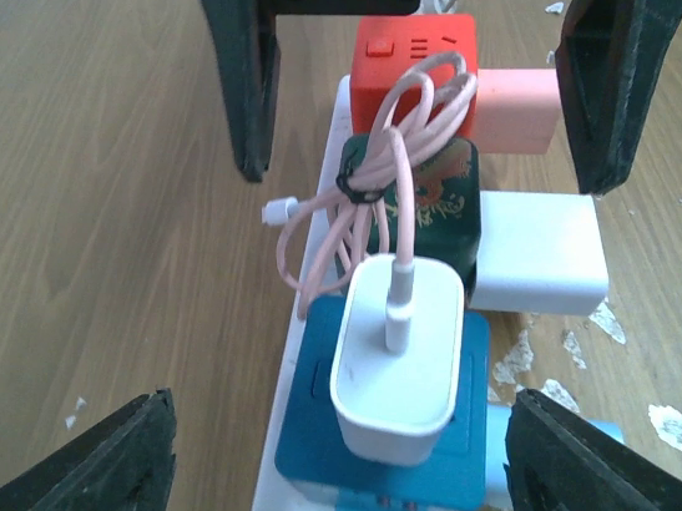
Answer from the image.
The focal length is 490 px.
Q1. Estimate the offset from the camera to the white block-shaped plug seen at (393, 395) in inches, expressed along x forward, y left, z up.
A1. (4.1, -0.5, -1.2)

